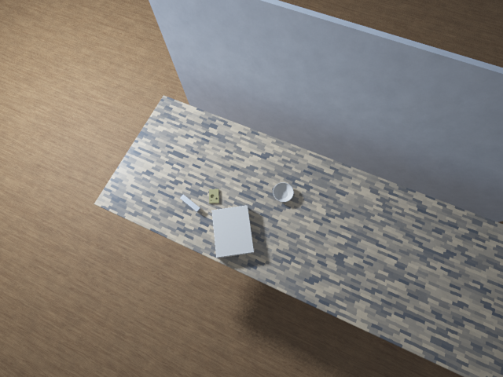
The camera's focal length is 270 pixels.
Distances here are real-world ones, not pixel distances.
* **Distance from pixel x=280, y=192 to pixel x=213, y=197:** 28.3 cm
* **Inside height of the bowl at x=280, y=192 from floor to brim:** 2.2 cm
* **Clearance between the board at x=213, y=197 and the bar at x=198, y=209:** 4.1 cm
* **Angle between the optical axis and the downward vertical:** 18°
